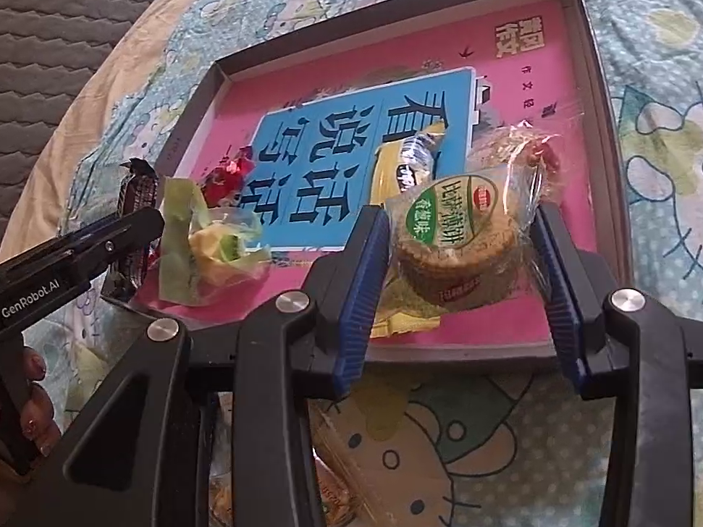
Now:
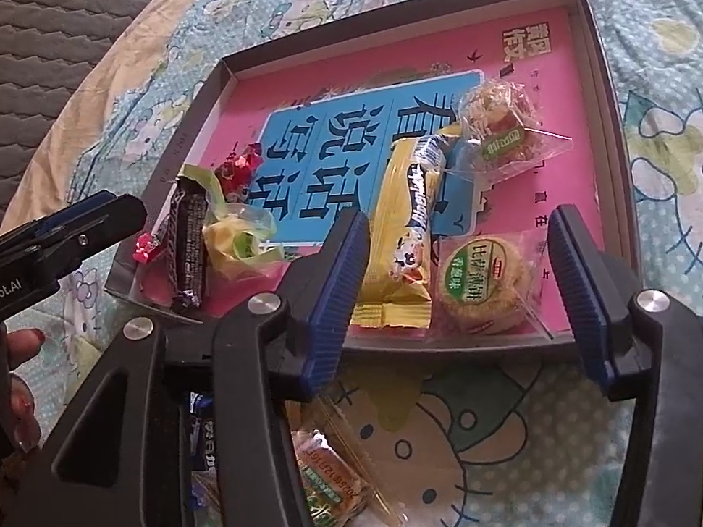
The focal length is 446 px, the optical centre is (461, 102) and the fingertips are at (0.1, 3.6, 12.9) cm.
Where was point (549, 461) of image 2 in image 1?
[538, 475]
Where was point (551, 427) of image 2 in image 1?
[541, 440]
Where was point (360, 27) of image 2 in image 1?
[353, 25]
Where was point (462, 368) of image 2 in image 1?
[452, 377]
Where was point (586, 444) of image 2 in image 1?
[577, 457]
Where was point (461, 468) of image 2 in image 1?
[449, 480]
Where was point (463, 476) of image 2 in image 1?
[451, 488]
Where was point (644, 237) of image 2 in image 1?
[641, 239]
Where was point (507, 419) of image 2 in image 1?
[496, 431]
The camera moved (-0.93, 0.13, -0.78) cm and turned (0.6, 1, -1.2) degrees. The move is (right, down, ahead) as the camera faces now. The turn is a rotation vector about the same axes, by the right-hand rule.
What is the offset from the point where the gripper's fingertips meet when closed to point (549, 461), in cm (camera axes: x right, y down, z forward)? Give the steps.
Same point in image 1: (538, 475)
Lens distortion: too large to triangulate
Depth ≈ 11.8 cm
Right of the camera ≈ 3.1 cm
Down from the camera ≈ 12.8 cm
From the fingertips = (right, down, depth) - fingertips = (3.1, 12.8, 11.8) - (0.1, 3.6, 12.9) = (3.0, 9.2, -1.1) cm
Between the fingers? no
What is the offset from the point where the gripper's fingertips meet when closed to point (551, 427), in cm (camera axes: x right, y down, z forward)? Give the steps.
Same point in image 1: (541, 440)
Lens distortion: too large to triangulate
Depth ≈ 12.8 cm
Right of the camera ≈ 3.2 cm
Down from the camera ≈ 11.8 cm
From the fingertips = (right, down, depth) - fingertips = (3.2, 11.8, 12.8) - (0.1, 3.6, 12.9) = (3.1, 8.2, -0.1) cm
Between the fingers? no
